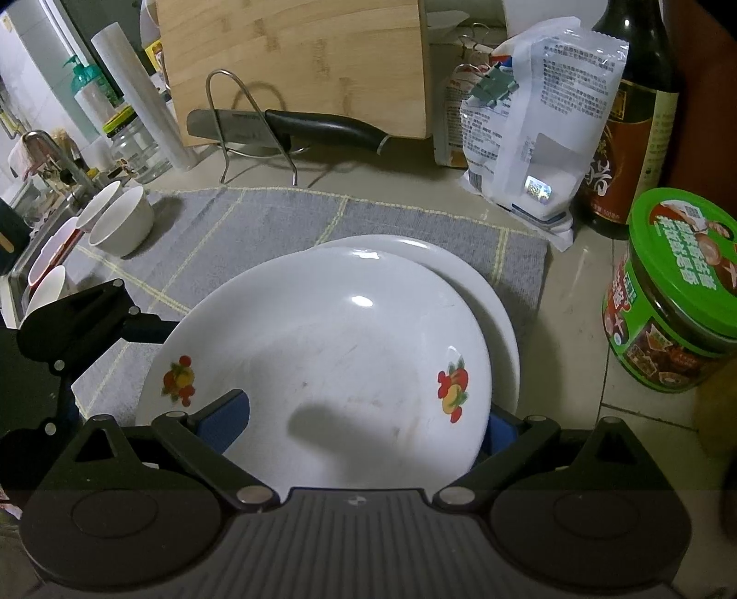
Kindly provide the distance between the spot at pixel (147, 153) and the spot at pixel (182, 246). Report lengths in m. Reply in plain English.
Straight-line distance, the spot at pixel (147, 153) to the spot at pixel (182, 246): 0.301 metres.
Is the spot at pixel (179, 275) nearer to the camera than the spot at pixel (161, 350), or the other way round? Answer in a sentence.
The spot at pixel (161, 350) and the spot at pixel (179, 275) differ in depth, and the closer of them is the spot at pixel (161, 350).
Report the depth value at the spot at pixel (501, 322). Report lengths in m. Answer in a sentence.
From the viewpoint of this photo, the spot at pixel (501, 322) is 0.142 metres away.
